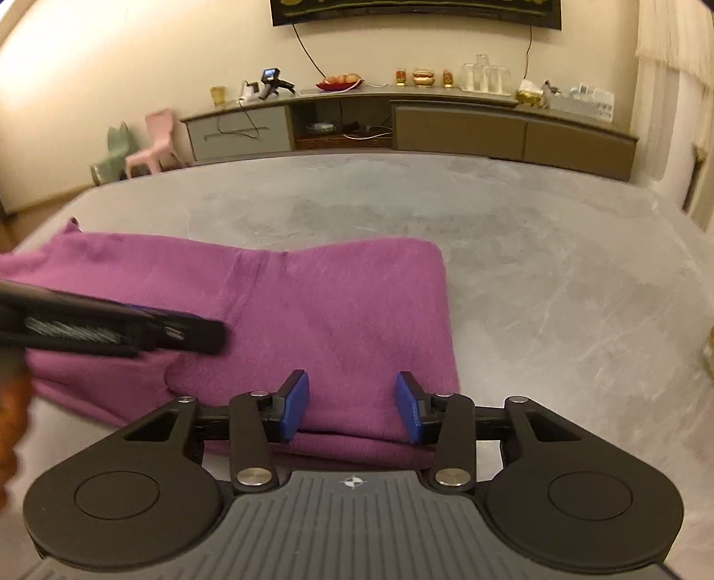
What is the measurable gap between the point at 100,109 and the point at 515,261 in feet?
10.04

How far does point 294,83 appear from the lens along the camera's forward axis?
1.63 m

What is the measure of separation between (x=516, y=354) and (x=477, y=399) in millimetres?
44

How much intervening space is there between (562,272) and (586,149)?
1382mm

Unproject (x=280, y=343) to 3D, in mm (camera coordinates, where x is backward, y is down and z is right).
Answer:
(-169, 27, -39)

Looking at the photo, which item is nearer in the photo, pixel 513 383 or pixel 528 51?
pixel 513 383

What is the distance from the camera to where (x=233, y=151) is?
1608 millimetres

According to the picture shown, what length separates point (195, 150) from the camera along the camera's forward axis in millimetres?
1641

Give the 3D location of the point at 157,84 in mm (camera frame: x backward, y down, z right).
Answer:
(-1685, -1422, -1360)

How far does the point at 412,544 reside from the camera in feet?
0.14

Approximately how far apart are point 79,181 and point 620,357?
3788 millimetres

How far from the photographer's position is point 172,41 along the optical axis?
4.809 feet

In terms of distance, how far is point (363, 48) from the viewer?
4.684 ft

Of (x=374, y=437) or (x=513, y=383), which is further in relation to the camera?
(x=513, y=383)

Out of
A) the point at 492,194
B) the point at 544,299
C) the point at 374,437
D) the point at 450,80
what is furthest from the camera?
the point at 450,80

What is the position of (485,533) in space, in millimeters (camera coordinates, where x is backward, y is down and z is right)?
(-45, 43, 23)

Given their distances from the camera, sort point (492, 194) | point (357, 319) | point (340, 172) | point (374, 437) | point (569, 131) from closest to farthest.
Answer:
point (374, 437)
point (357, 319)
point (492, 194)
point (340, 172)
point (569, 131)

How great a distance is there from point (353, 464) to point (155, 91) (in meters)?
2.58

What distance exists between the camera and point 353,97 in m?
1.36

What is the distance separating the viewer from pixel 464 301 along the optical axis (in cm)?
24.0

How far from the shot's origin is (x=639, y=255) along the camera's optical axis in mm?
270

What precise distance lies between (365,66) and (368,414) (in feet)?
6.05

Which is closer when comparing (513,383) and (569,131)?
(513,383)
